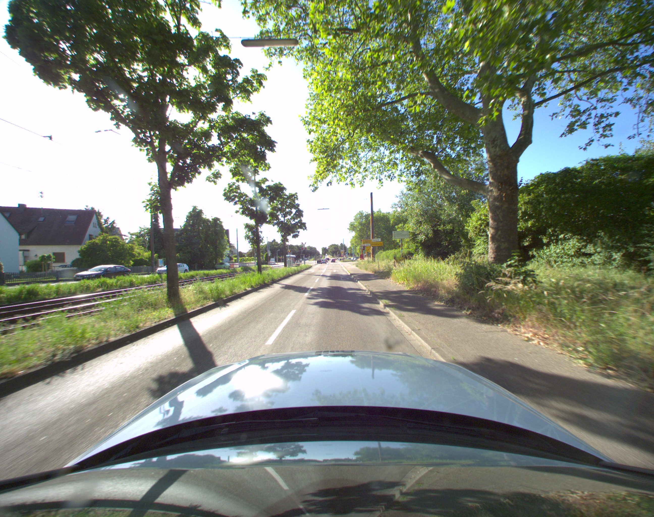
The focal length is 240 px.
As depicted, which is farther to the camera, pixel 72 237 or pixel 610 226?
pixel 72 237

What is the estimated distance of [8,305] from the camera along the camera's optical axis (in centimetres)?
982

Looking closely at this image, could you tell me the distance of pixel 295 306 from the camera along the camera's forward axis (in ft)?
26.2

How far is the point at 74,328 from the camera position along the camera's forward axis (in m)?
4.23

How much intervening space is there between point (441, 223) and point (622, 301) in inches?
702

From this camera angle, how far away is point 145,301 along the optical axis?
758 centimetres

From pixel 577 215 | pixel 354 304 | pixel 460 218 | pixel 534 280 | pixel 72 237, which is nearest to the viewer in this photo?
pixel 534 280

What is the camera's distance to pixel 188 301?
8.01m

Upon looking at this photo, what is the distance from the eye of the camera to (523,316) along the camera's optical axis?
181 inches

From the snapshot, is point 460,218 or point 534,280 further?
point 460,218

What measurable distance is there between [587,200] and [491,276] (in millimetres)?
6678

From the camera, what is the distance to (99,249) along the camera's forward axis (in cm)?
2869

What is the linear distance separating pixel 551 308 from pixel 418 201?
1963 centimetres

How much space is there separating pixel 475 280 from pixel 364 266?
1815 cm

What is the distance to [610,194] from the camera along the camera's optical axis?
8907 millimetres

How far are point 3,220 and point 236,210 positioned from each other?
25.6 meters

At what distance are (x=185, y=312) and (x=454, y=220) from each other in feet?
60.1

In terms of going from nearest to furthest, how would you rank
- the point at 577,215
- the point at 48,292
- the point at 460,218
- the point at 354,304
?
the point at 354,304 < the point at 577,215 < the point at 48,292 < the point at 460,218

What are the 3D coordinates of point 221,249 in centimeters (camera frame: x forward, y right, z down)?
(5137, -2311, -164)

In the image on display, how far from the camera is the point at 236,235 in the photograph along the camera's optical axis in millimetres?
66302

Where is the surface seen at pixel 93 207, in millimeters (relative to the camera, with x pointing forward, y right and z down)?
(45914, -44569, -9152)

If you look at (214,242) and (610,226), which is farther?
(214,242)

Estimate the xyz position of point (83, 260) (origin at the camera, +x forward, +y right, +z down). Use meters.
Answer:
(32.08, -32.50, 0.45)
